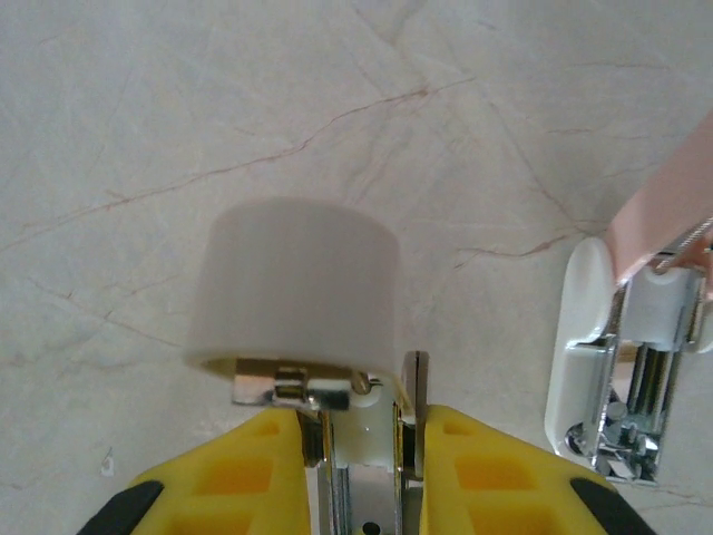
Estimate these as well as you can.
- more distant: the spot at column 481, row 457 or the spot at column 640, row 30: spot at column 640, row 30
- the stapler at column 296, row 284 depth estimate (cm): 6.8
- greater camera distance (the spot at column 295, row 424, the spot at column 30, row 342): spot at column 30, row 342
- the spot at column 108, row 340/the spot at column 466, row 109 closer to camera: spot at column 466, row 109
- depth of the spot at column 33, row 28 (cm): 13.3
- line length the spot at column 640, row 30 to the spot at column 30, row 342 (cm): 20.6
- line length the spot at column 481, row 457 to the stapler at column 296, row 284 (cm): 4.1
